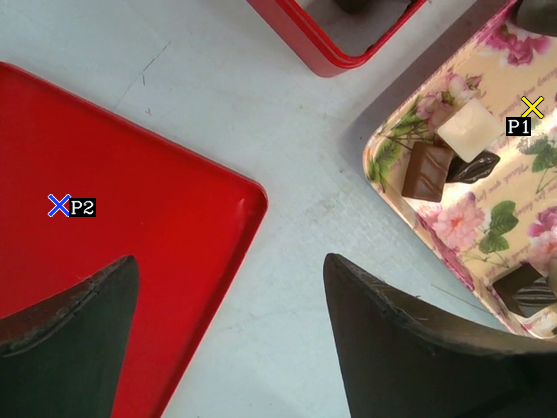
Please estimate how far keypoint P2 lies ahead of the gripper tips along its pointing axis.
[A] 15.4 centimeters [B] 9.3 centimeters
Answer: [B]
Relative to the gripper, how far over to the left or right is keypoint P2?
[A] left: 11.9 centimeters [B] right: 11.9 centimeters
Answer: [A]
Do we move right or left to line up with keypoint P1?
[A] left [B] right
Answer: [B]
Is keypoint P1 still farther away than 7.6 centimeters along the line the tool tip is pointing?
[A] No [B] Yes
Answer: [B]
